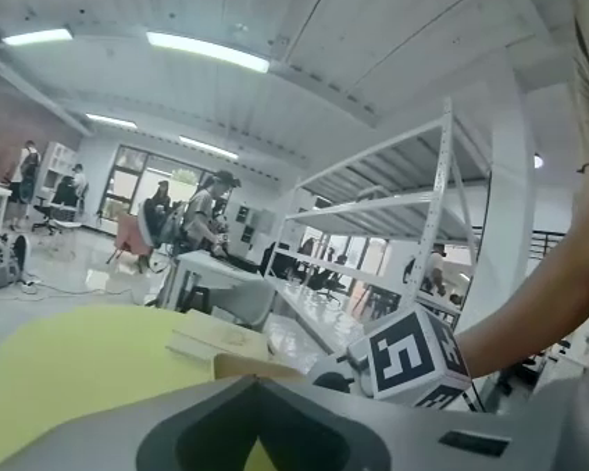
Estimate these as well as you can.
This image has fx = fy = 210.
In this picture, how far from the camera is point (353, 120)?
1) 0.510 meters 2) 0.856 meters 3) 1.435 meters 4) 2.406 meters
4
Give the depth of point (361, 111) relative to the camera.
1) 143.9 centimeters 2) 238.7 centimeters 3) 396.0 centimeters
2
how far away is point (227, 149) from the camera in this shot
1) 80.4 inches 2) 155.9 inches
2
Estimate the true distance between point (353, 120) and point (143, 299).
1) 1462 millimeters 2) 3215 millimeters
2
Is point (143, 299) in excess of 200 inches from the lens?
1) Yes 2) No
2
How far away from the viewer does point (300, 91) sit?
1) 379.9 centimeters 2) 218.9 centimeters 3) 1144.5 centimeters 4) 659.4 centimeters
2
